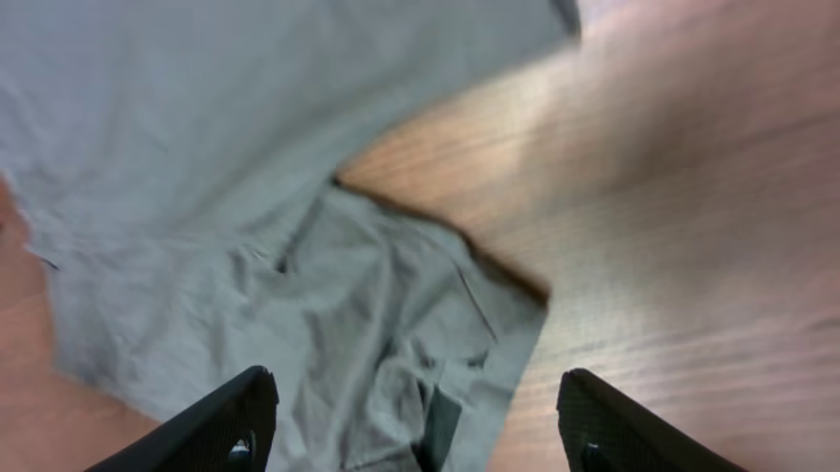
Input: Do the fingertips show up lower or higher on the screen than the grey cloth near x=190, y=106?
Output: lower
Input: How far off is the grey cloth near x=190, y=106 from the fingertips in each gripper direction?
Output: 162 mm left, 29 mm up, 238 mm forward
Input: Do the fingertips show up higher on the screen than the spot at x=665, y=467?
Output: yes
